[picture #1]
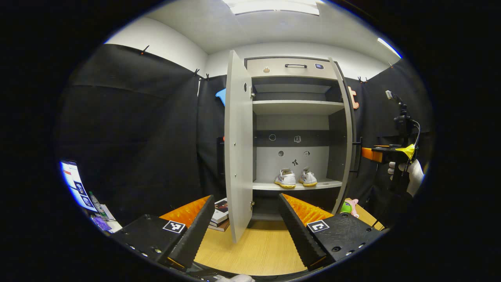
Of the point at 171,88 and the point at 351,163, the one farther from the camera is the point at 171,88.
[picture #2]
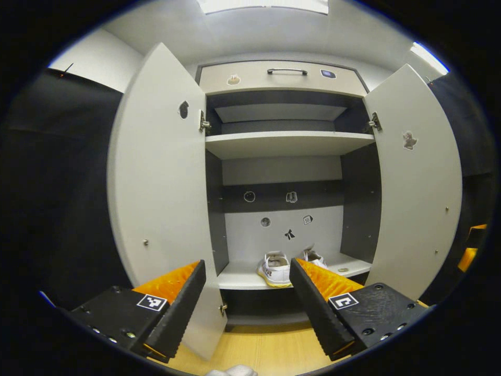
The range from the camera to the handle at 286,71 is 13.9in.
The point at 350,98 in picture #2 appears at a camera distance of 14.2in.
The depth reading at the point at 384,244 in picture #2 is 12.4in.
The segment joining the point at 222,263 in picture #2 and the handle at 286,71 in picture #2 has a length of 27.8in.
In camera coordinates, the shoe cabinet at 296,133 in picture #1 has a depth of 29.0in.
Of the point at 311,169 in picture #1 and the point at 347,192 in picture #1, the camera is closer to the point at 347,192 in picture #1.
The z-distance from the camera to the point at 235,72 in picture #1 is 12.5in.
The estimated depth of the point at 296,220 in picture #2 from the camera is 23.7in.
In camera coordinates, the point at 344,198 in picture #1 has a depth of 16.4in.
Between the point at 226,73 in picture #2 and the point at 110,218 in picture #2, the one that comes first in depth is the point at 110,218 in picture #2.
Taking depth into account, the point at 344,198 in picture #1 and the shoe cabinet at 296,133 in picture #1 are 20.6in apart.
